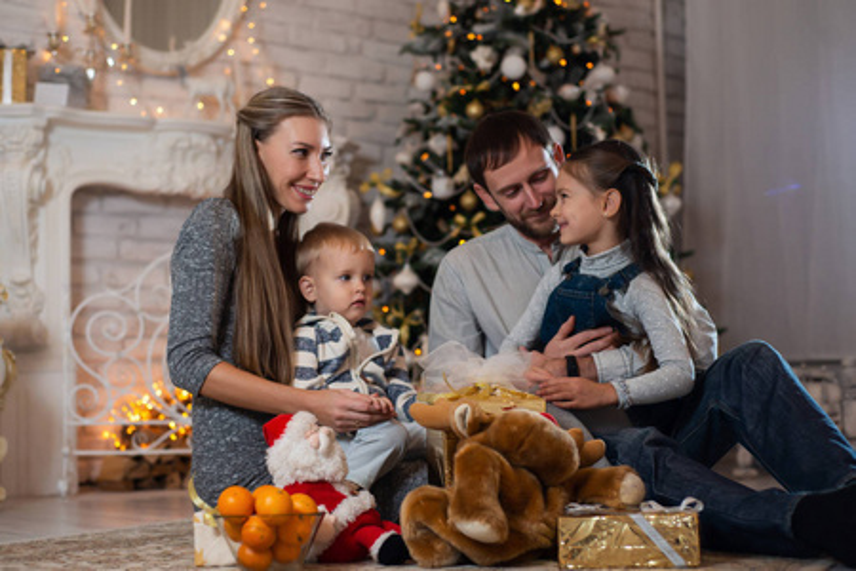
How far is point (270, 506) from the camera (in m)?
1.668
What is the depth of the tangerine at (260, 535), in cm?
165.9
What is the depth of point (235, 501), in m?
1.672
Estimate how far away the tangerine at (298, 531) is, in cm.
168.3
